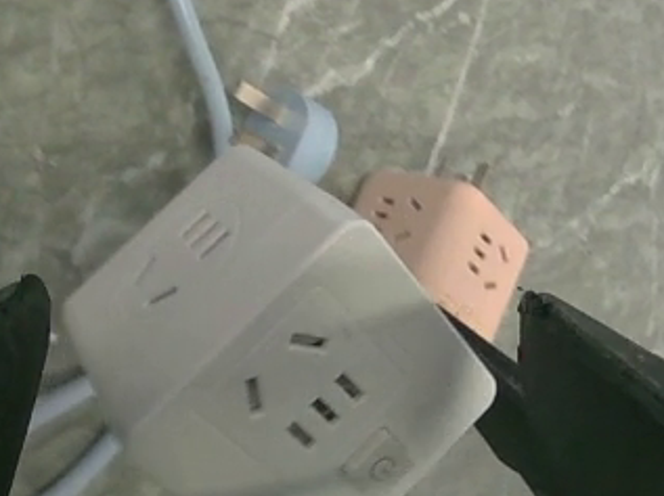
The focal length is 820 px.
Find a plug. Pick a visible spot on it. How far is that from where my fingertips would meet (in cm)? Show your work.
Where the fingertips would meet: at (280, 306), depth ≈ 14.9 cm
Plug: at (281, 375), depth ≈ 14.7 cm
Forward = object depth - fingertip depth = 14.7 - 14.9 = -0.2 cm
Right of the fingertips ≈ 0.0 cm
Down from the fingertips ≈ 1.2 cm
Distance = sqrt(forward^2 + right^2 + down^2) = sqrt((-0.2)^2 + 0.0^2 + 1.2^2) = 1.2 cm
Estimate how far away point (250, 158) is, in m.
0.170
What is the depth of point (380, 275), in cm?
15.1
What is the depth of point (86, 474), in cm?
27.1
